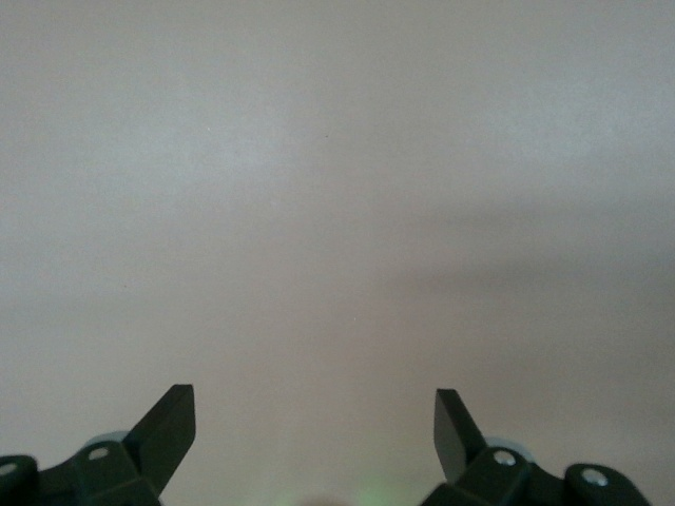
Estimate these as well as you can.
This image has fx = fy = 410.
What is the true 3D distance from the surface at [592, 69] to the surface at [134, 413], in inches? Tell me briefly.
I get 33.5 in.
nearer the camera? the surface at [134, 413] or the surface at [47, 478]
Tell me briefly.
Pretty sure it's the surface at [47, 478].
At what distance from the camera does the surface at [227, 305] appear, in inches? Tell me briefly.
The depth is 24.4 in.
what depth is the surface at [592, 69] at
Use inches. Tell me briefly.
21.6 in.
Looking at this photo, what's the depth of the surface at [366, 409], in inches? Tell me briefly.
That's 25.3 in.
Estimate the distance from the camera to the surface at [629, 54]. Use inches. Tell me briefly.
I'd say 21.5 in.
